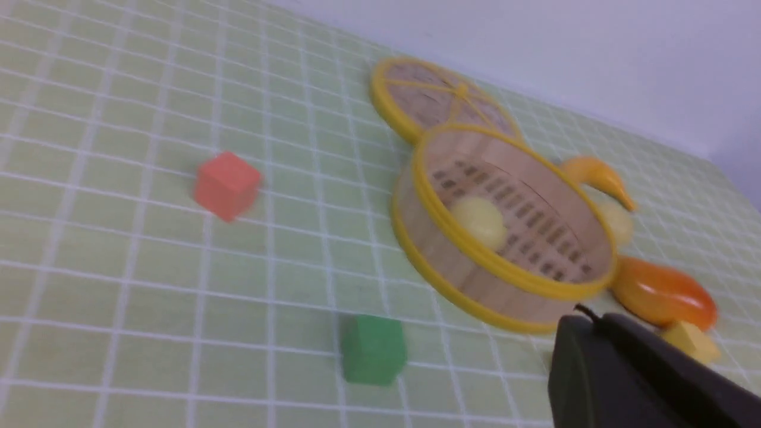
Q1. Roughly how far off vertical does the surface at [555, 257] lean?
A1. 88 degrees

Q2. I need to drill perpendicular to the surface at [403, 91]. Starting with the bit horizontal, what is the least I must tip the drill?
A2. 74 degrees

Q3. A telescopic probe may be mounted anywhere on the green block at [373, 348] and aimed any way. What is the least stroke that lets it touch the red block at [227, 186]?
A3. 5.0 in

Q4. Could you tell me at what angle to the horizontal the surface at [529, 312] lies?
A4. 90 degrees

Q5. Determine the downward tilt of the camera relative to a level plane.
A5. 38 degrees

